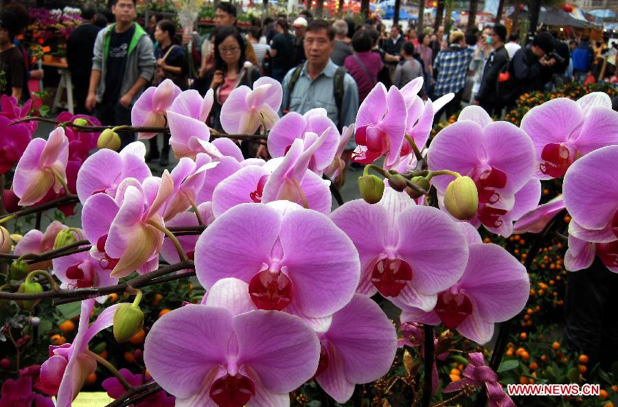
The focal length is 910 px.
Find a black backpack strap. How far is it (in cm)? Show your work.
Location: (338, 89)
Opposite edges: (338, 124), (339, 67)
Span in pixels = √((339 − 338)² + (124 − 67)²) = 57 px
True span ≈ 31.1 cm
Distance from the camera = focal length × true span / span in pixels = 910 × 31.1 / 57 = 496.5 cm
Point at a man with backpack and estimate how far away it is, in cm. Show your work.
Location: (320, 80)
Opposite edges: (309, 23), (349, 146)
Span in pixels = √((349 − 309)² + (146 − 23)²) = 129 px
True span ≈ 70.1 cm
Distance from the camera = focal length × true span / span in pixels = 910 × 70.1 / 129 = 494.5 cm
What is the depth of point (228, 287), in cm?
218.4
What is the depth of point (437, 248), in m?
2.242
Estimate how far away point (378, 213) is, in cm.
224.7
